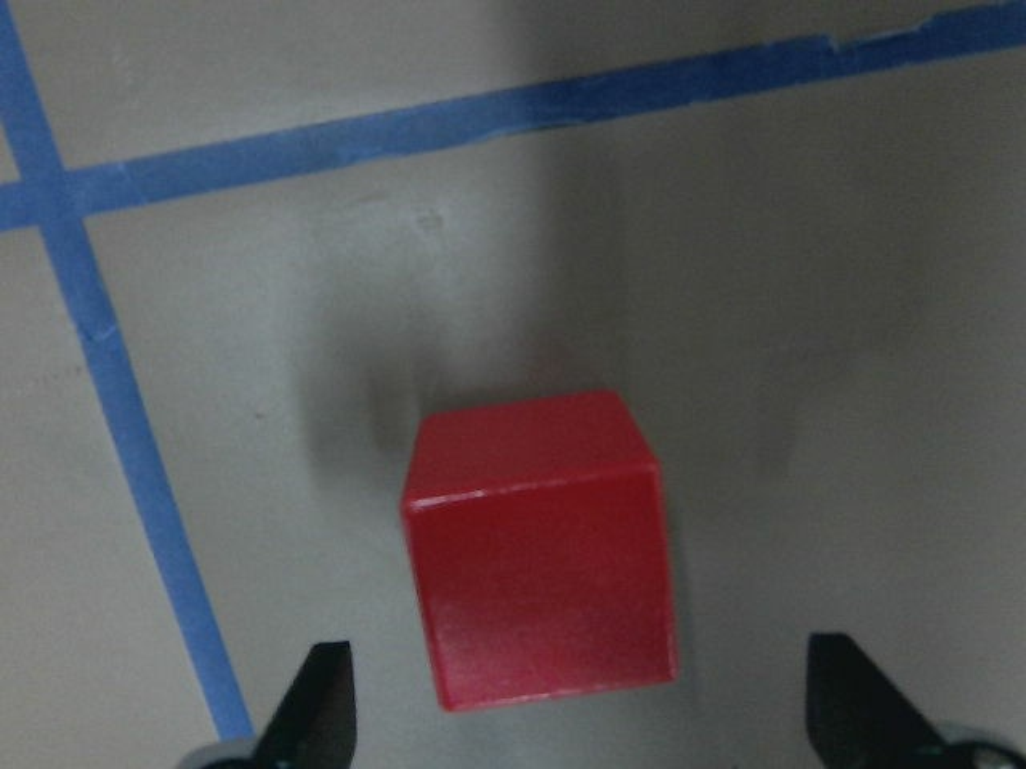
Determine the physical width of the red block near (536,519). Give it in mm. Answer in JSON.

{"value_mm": 48}

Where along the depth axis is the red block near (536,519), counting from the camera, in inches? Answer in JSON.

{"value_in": 5.5}

